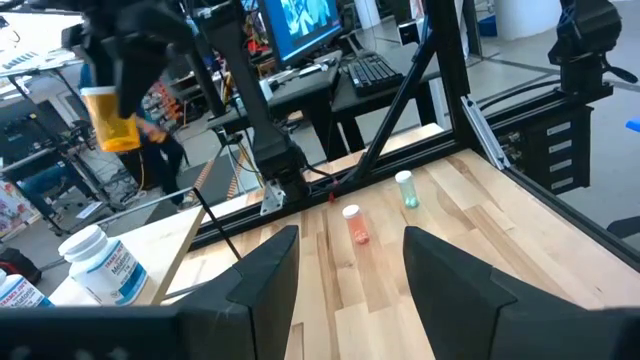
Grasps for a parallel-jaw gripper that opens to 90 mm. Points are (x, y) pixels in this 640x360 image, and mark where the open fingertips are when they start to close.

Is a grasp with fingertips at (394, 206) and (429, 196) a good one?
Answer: No

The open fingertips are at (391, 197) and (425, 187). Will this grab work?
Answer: Yes

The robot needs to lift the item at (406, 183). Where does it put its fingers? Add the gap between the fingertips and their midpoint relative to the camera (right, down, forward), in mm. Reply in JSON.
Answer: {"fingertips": [[394, 194], [421, 186]], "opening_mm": 47, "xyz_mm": [142, 13, 541]}

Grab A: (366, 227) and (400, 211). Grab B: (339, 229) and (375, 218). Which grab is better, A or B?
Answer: B

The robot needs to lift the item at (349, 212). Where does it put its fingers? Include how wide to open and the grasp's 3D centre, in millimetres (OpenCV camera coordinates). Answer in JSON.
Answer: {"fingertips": [[343, 231], [371, 219]], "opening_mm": 47, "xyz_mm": [54, 67, 512]}

